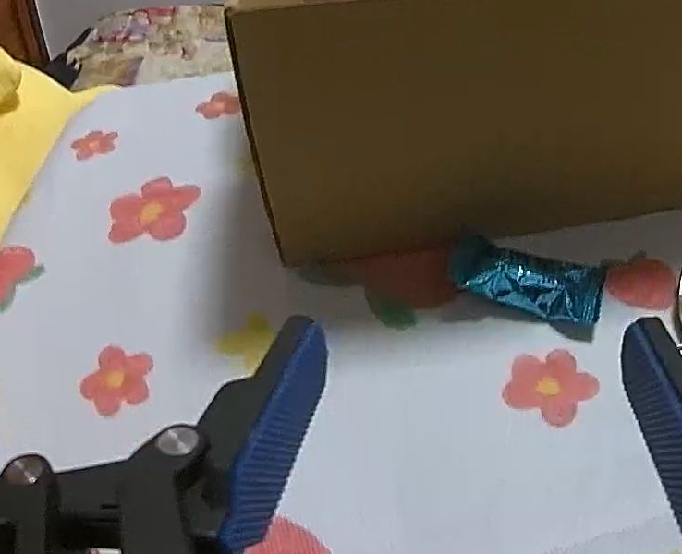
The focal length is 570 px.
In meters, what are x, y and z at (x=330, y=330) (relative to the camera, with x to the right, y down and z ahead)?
(-0.005, 0.022, 0.234)

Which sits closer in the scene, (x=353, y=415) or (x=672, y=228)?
(x=353, y=415)

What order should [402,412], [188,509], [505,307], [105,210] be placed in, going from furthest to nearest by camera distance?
[105,210], [505,307], [402,412], [188,509]

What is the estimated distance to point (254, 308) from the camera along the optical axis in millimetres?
247

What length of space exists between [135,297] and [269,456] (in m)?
0.186

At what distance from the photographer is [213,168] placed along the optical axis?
322mm

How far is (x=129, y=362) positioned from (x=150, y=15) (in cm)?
121.6

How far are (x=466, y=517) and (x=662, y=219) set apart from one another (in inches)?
7.01

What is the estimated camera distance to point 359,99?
195 millimetres

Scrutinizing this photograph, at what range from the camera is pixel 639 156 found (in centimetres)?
22.2

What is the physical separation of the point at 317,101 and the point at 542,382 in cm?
13.3

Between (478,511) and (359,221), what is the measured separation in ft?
0.416

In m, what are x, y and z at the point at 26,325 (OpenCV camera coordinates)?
(-0.159, 0.030, 0.252)

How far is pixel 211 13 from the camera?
122.9 cm

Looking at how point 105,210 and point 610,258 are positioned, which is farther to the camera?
point 105,210

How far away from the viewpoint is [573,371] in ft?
0.668

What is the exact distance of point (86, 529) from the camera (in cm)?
7.7

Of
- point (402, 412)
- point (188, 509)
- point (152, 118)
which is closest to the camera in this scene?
point (188, 509)

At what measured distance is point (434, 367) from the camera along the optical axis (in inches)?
8.50

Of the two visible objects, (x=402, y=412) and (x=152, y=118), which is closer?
(x=402, y=412)

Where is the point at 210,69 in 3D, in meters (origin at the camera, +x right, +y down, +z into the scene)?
(-0.276, -0.397, 1.065)

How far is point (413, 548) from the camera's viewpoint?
0.169 meters
